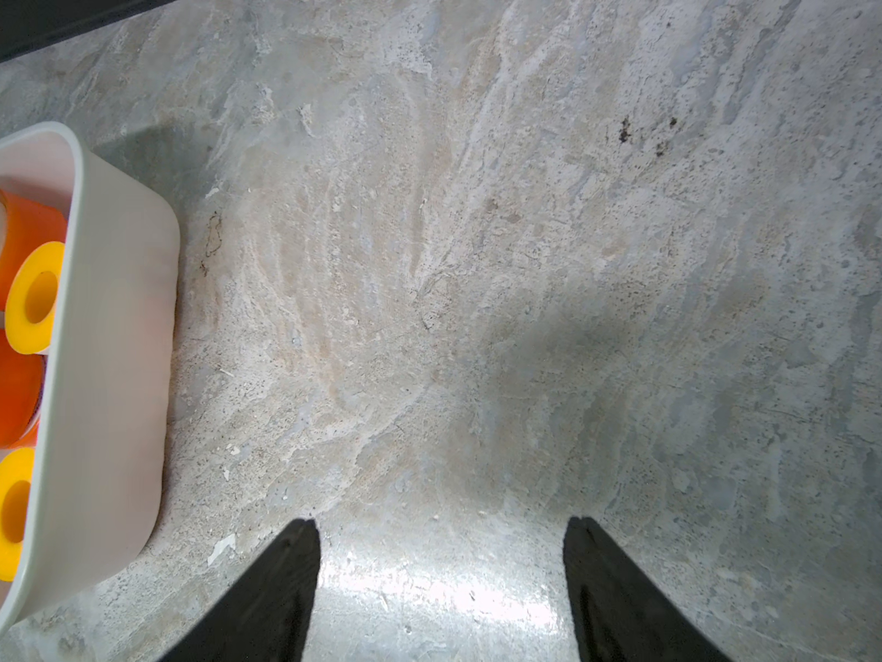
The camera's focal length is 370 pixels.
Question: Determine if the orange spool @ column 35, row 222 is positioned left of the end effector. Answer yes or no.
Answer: Yes.

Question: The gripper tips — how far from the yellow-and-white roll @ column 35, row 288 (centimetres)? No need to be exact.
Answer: Around 26 cm.

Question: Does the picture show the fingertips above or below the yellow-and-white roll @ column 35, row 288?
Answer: Below.

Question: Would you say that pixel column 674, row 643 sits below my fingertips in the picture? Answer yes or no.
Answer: Yes.

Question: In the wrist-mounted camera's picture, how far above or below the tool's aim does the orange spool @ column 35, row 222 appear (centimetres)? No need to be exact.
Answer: 4 cm up.

